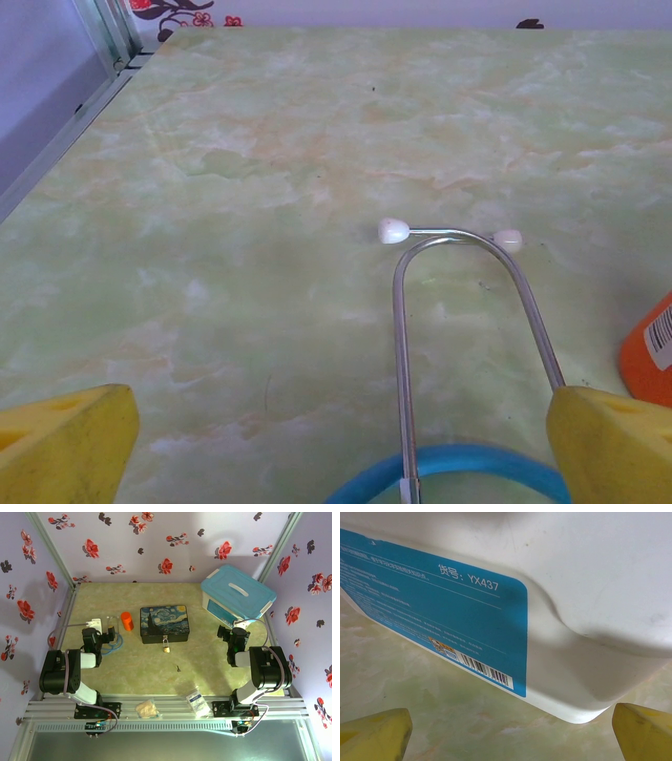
What depth would a depth sensor at the camera report for the stethoscope at (401, 317)?
[A] 0.185 m
[B] 0.086 m
Answer:
A
Lateral offset direction of the orange cylinder at (651, 352) relative to the TCP: left or right?
[A] right
[B] left
Answer:
A
Teleop check — nudging the hand 0.022 m forward, would it still be short of the orange cylinder at (651, 352)?
[A] No
[B] Yes
Answer:
B
Should the hand be moved left or right to match up with the stethoscope at (401, 317)?
[A] left
[B] right
Answer:
B
